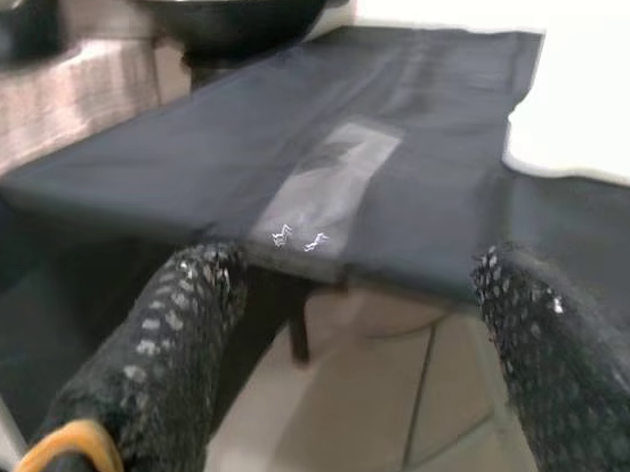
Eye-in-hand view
Prompt: Verify: the spot at (513, 162) has smaller depth from the camera than the spot at (522, 382).
Response: Nope

Prompt: Please report the distance between the lens and the spot at (377, 258).
Response: Approximately 22.9 centimetres

Prompt: At what distance from the camera does the spot at (176, 428) appear?
Response: Approximately 6.4 centimetres

Prompt: Depth of the spot at (158, 310) from the viewer?
Response: Approximately 7.0 centimetres

